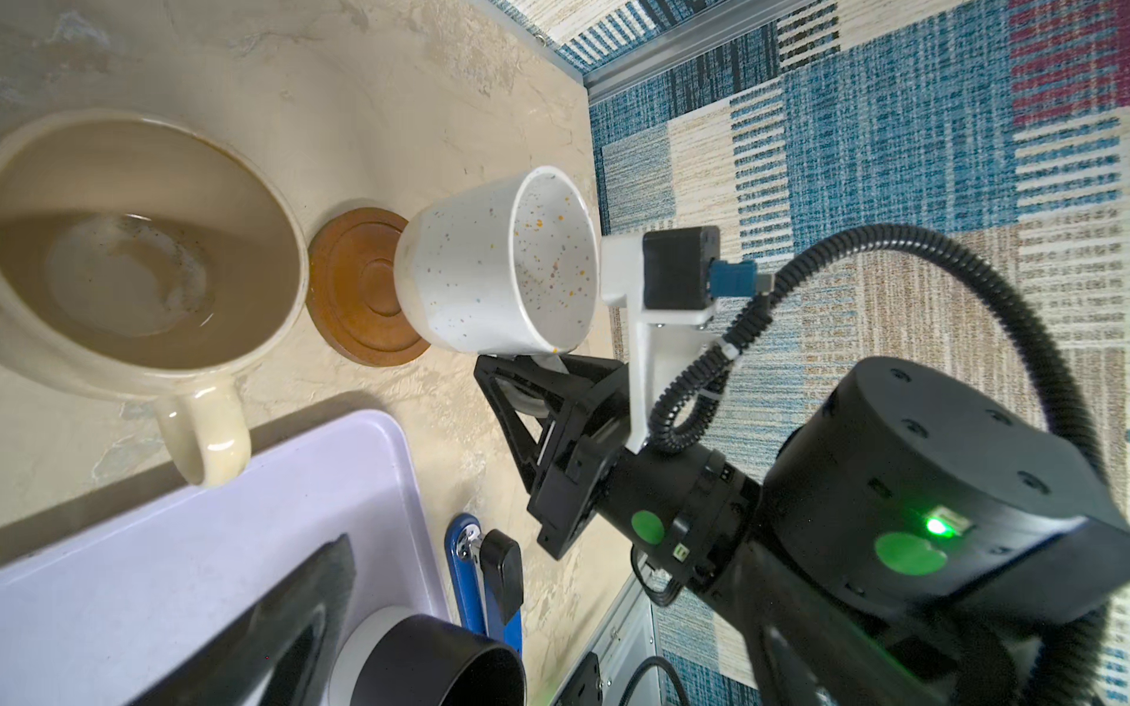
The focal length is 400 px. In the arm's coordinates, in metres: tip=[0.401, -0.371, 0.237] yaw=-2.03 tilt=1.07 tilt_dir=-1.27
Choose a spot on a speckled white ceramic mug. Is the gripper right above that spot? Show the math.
Speckled white ceramic mug: pixel (495, 275)
Where the gripper would land: (225, 484)
Offset right in the image ≈ 0.042 m
Offset up in the image ≈ 0.092 m
Image right, in the arm's axes = (cos(yaw), sin(yaw)) = (cos(-2.03), sin(-2.03)) = (-0.443, -0.896)
Image up, in the arm's axes = (-sin(yaw), cos(yaw)) = (0.896, -0.443)
Move = offset right × image right + offset up × image up = 0.042 × (-0.443, -0.896) + 0.092 × (0.896, -0.443) = (0.064, -0.078) m
New position = tip + move = (0.401, -0.371) + (0.064, -0.078) = (0.465, -0.449) m
Distance to move = √(0.064² + (-0.078)²) = 0.101 m
Lined up (within 0.02 m)? 0.101 ≥ 0.02, so no
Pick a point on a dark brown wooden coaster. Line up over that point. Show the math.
Dark brown wooden coaster: pixel (361, 287)
Where the gripper would land: (225, 484)
Offset right in the image ≈ 0.061 m
Offset up in the image ≈ 0.120 m
Image right, in the arm's axes = (cos(yaw), sin(yaw)) = (cos(-2.03), sin(-2.03)) = (-0.443, -0.896)
Image up, in the arm's axes = (-sin(yaw), cos(yaw)) = (0.896, -0.443)
Move = offset right × image right + offset up × image up = 0.061 × (-0.443, -0.896) + 0.120 × (0.896, -0.443) = (0.080, -0.108) m
New position = tip + move = (0.401, -0.371) + (0.080, -0.108) = (0.481, -0.479) m
Distance to move = √(0.080² + (-0.108)²) = 0.134 m
Lined up before moving (within 0.02 m)? 0.134 ≥ 0.02, so no
